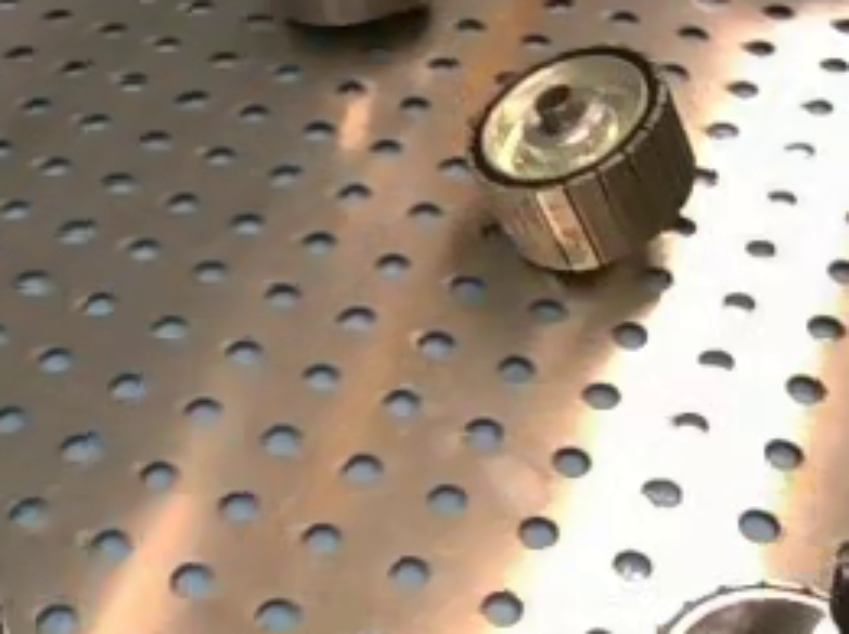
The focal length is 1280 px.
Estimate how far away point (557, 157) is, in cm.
22.2
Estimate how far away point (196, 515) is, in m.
0.199
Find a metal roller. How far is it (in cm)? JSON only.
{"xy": [580, 147], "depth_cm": 22.1}
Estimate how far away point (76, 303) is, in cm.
22.6
